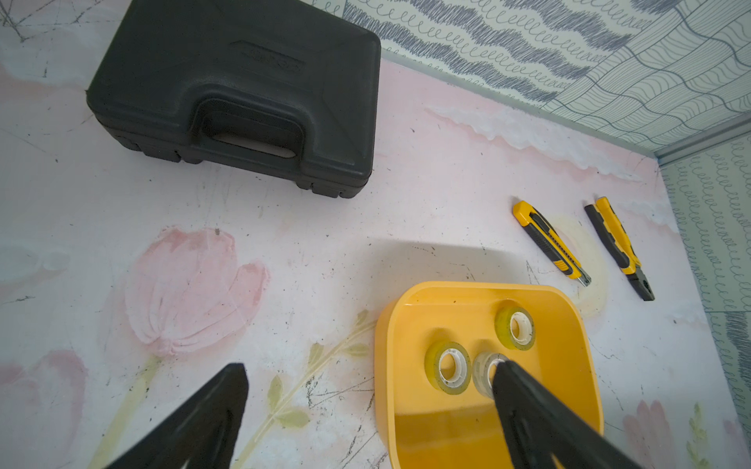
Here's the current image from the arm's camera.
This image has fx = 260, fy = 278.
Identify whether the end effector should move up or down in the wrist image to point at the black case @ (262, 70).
up
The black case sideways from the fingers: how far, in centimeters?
10.2 to the left
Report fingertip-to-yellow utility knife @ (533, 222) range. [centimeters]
37.8
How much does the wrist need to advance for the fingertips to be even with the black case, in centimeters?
22.1
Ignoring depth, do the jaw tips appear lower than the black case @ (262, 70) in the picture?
yes
